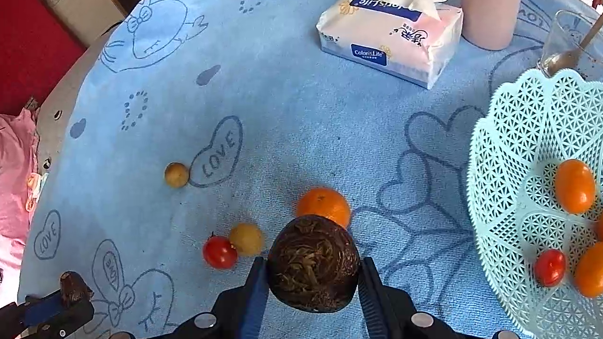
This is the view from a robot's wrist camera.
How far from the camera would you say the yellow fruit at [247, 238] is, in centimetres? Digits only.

21.8

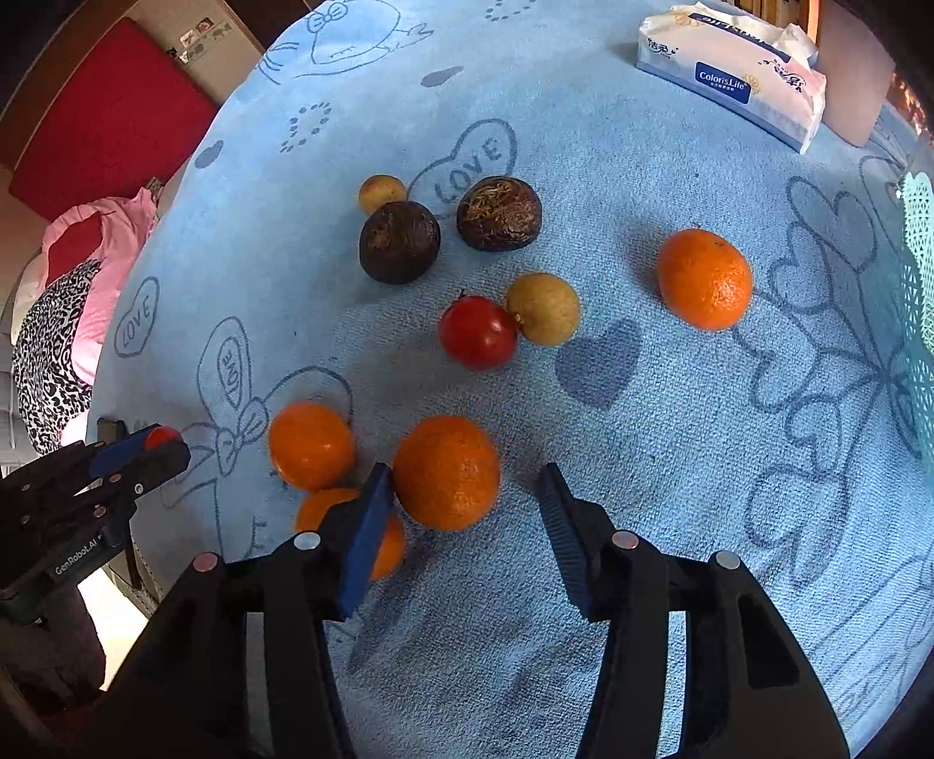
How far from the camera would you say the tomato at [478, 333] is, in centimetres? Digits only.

12.4

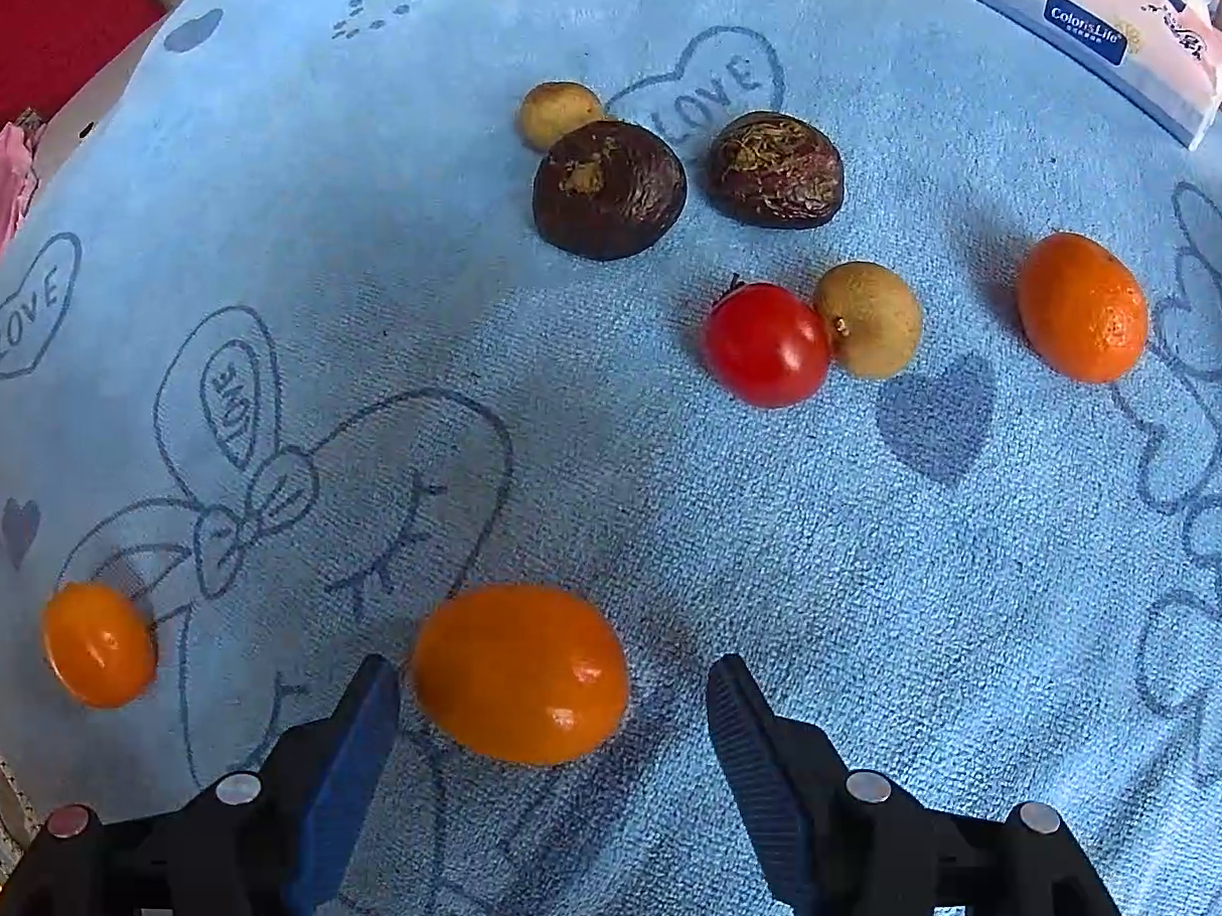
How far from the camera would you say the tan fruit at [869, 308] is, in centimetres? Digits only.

11.6

